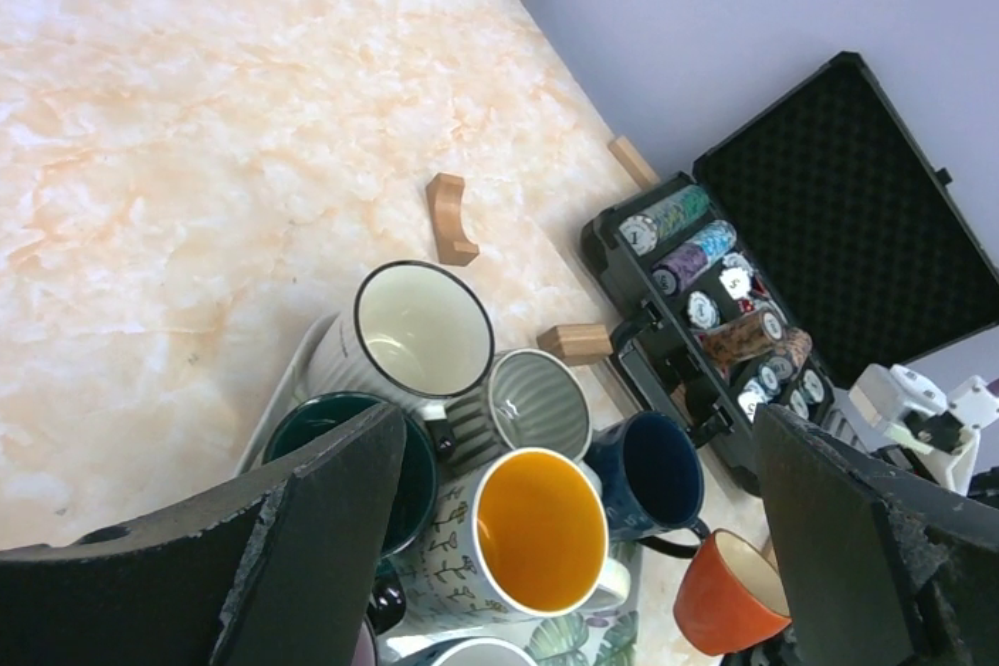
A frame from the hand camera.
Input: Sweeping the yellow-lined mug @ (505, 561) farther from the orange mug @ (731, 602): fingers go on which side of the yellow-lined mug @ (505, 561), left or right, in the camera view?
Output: right
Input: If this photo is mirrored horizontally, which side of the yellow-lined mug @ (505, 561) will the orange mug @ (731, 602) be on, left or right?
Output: left
